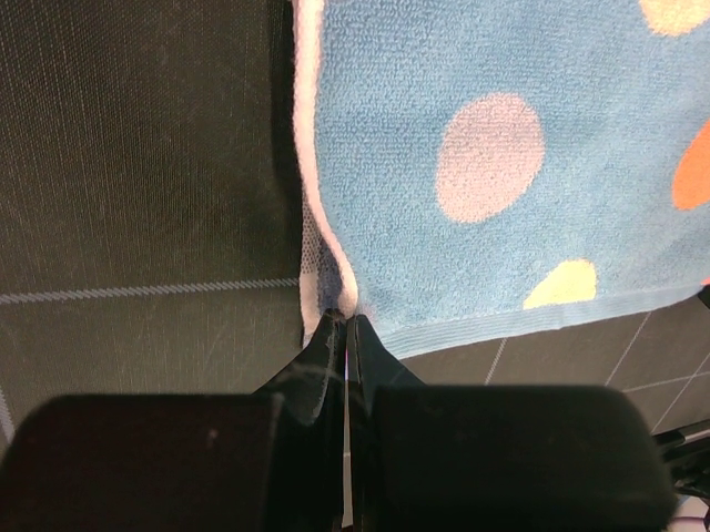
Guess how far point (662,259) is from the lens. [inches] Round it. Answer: 9 in
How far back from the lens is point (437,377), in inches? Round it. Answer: 9 in
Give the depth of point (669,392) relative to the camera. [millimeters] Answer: 334 mm
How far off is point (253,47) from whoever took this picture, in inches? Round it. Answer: 5 in
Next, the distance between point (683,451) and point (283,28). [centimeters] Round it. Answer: 50 cm
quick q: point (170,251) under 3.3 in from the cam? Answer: no
